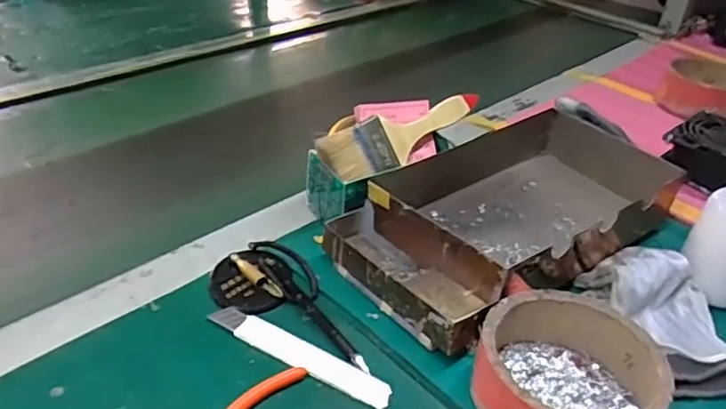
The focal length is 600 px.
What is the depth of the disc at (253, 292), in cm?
51.0
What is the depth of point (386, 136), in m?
0.597
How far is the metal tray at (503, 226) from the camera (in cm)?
58.2
